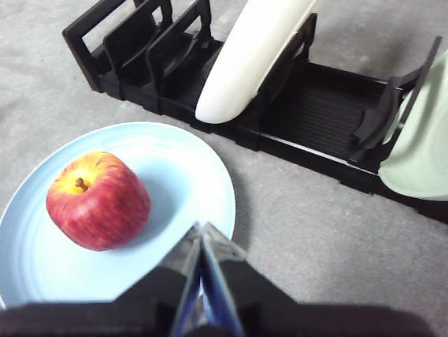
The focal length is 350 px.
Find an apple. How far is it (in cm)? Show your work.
Pixel: (97, 201)
Opposite edges: (64, 168), (133, 237)
Size in pixels = sqrt((133 - 64)^2 + (237 - 168)^2) = 98 px
True size ≈ 7.4 cm
Distance = focal length * true size / size in pixels = 350 * 7.4 / 98 = 26.4 cm
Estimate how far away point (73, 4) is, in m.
0.555
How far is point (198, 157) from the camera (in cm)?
32.3
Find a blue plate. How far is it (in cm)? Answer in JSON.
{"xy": [39, 266], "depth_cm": 29.2}
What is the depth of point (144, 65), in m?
0.412
